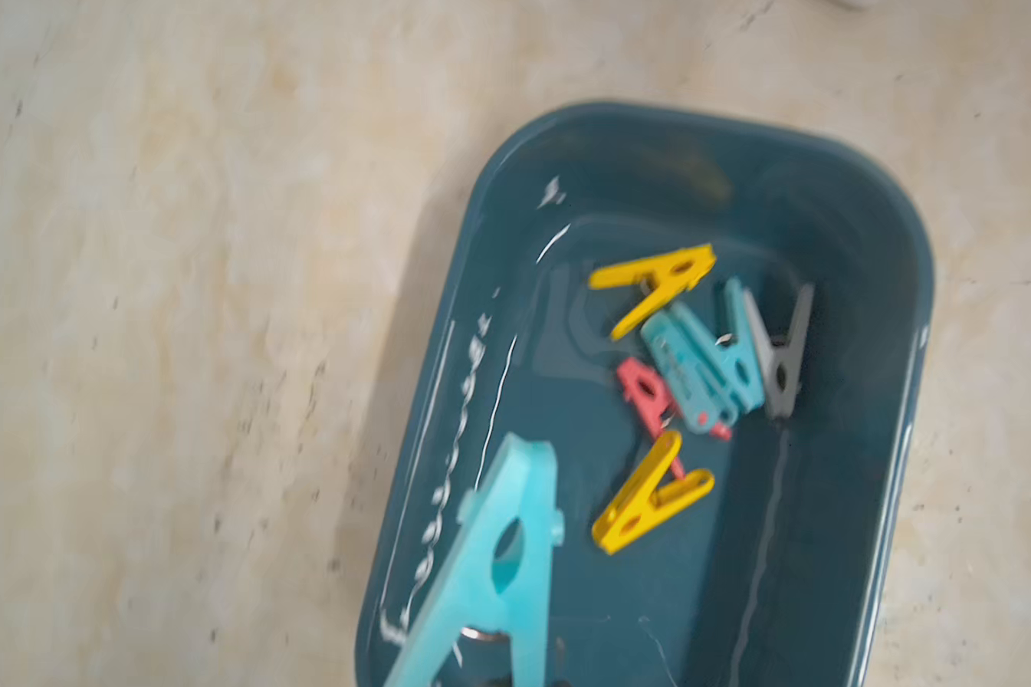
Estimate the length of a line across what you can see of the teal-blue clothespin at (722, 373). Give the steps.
True span ≈ 4.8 cm
Edges: (692, 311), (743, 414)
Apparent span = √((743 - 692)² + (414 - 311)²) = 115 px
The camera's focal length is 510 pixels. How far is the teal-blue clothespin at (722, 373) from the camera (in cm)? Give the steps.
Depth = focal length × true span / apparent span = 510 × 4.8 / 115 = 21.3 cm
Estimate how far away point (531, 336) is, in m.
0.245
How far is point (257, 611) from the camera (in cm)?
25.1
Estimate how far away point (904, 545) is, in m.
0.222
